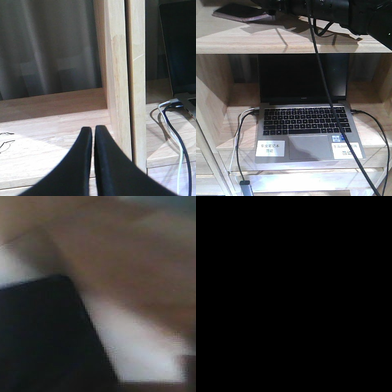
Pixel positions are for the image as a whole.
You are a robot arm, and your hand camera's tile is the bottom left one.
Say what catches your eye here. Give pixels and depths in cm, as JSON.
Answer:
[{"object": "phone", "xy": [8, 342], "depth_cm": 21.8}]

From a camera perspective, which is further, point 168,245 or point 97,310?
point 168,245

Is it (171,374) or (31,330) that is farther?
(31,330)

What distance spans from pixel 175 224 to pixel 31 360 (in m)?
0.16

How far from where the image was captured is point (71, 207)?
33.4cm

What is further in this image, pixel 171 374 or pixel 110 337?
pixel 110 337

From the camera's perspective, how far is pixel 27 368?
0.20m

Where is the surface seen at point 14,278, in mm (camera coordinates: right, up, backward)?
(-47, 9, -276)

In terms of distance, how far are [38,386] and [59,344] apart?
1.05 inches

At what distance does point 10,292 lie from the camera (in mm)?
253

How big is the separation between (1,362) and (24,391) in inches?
0.85

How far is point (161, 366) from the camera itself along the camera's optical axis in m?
0.20

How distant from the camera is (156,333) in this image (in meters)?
0.22

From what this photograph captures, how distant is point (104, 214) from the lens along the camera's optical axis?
34.2 cm

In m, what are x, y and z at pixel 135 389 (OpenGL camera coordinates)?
(0.014, -0.035, -0.190)

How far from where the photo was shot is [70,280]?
264mm

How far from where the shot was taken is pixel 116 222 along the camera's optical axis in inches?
12.96

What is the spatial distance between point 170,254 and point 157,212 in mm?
67
